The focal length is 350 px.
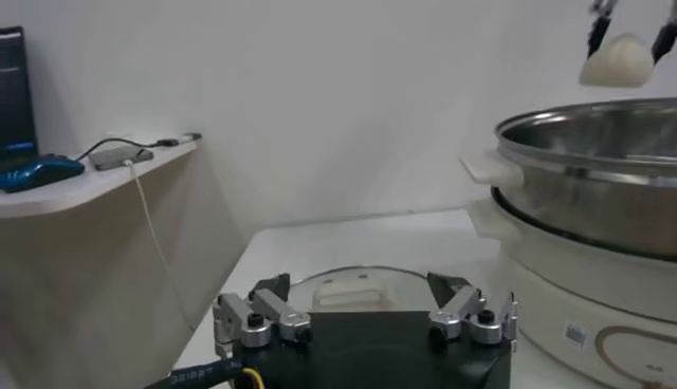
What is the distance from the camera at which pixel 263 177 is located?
0.734 metres

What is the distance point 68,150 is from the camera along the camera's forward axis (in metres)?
0.738

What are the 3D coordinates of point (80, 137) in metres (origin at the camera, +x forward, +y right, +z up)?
(0.727, -0.552, 0.127)

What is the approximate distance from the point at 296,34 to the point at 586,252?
0.566 metres

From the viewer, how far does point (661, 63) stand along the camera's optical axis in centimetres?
61.1

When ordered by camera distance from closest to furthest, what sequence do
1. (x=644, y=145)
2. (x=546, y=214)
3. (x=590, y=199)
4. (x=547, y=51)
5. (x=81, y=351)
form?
(x=590, y=199)
(x=546, y=214)
(x=644, y=145)
(x=547, y=51)
(x=81, y=351)

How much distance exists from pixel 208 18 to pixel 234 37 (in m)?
0.055

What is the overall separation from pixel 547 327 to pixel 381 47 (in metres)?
0.513

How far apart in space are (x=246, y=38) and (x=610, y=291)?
2.132 feet

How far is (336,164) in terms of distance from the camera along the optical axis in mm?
714

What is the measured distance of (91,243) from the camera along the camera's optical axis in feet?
2.617

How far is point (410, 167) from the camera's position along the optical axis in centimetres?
70.8

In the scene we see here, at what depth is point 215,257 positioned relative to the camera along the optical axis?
807mm

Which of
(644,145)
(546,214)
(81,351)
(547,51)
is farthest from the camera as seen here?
(81,351)

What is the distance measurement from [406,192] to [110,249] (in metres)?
0.691

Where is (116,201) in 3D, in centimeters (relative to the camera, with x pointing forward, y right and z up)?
(75.7, -49.4, -0.8)

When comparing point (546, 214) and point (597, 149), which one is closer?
point (546, 214)

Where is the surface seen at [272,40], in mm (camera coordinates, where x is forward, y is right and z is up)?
(638, -128, 290)

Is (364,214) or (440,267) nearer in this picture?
(440,267)

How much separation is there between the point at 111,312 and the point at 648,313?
1.032m

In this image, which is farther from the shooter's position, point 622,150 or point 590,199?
point 622,150

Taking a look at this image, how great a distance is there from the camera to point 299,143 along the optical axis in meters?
0.704

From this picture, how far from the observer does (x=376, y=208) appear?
0.744 meters
